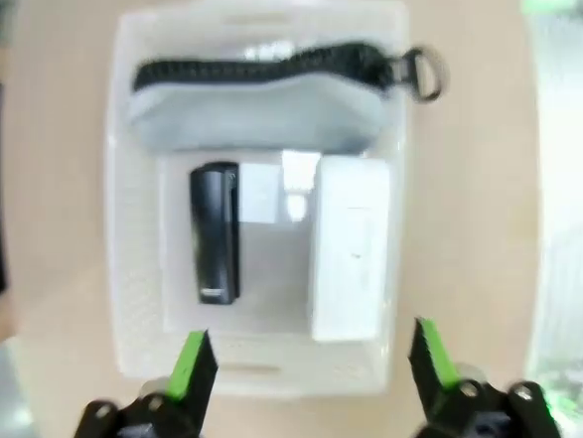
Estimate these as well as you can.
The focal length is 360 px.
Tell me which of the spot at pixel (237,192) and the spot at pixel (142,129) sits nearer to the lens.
the spot at pixel (142,129)
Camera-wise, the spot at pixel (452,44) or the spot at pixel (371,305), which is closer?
the spot at pixel (371,305)
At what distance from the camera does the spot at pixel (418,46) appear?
0.295 meters
